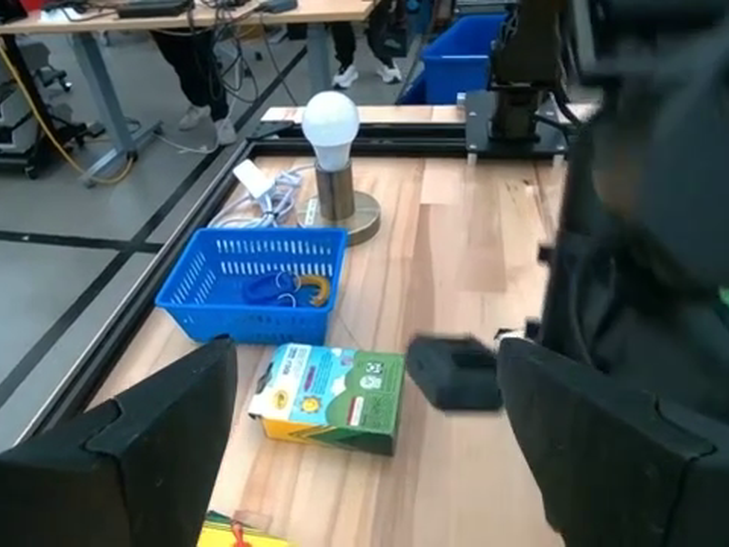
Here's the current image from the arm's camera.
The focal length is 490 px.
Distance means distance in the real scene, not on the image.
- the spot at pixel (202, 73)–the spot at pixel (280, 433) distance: 99 in
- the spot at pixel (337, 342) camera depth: 17 in
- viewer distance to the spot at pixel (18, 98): 92 in
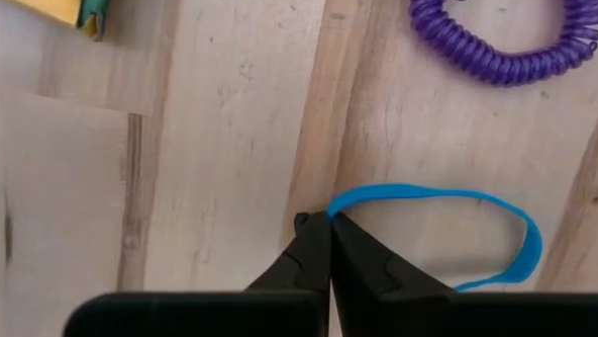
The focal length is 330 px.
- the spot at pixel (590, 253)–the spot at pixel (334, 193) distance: 4 in
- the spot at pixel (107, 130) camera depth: 4 in
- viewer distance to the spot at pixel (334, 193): 4 in
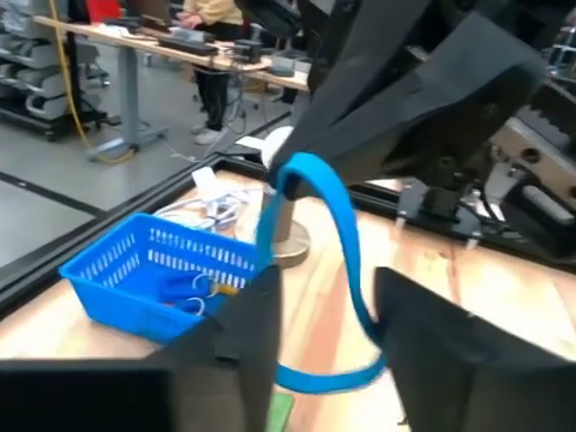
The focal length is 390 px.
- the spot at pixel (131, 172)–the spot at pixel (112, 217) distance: 83 in
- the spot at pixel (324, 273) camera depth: 18 in
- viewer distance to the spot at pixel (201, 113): 143 in
